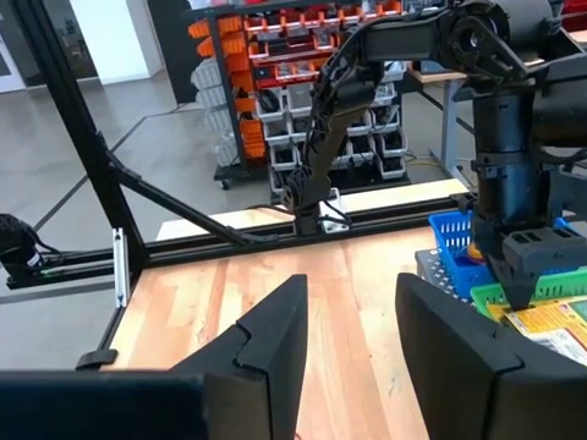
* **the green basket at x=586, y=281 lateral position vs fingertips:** 25.9 cm right
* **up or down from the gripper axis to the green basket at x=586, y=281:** down
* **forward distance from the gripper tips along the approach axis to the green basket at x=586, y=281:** 24.6 cm
